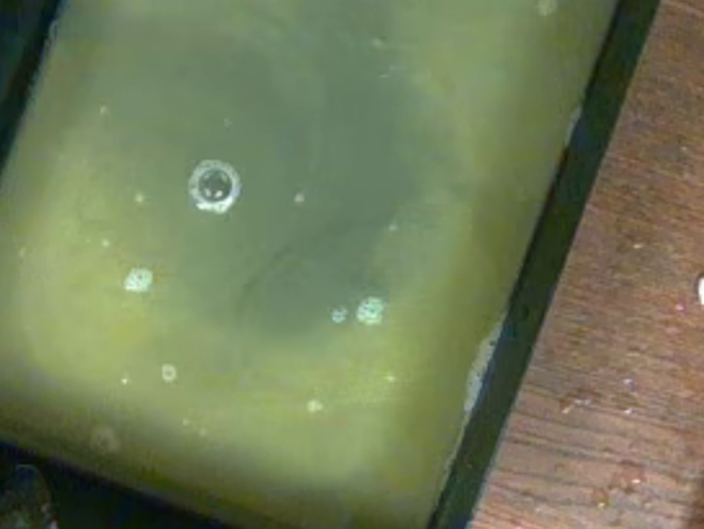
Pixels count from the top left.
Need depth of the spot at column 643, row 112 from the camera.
265 millimeters
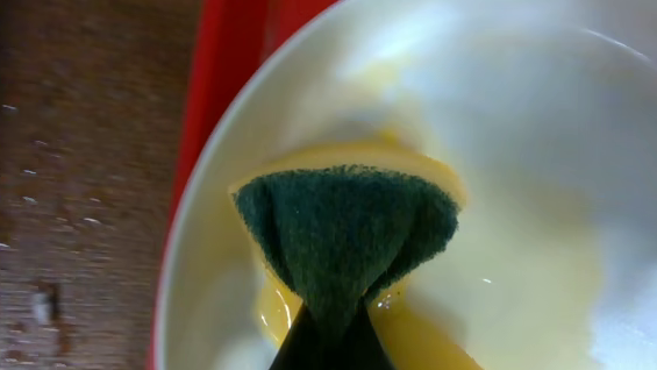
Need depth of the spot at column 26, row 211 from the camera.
106 millimeters
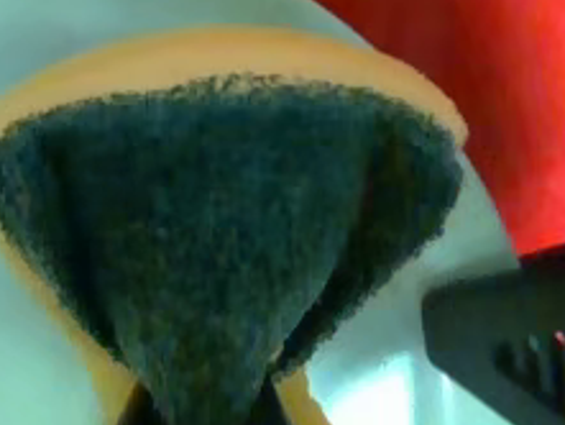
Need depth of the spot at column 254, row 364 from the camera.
81 millimeters
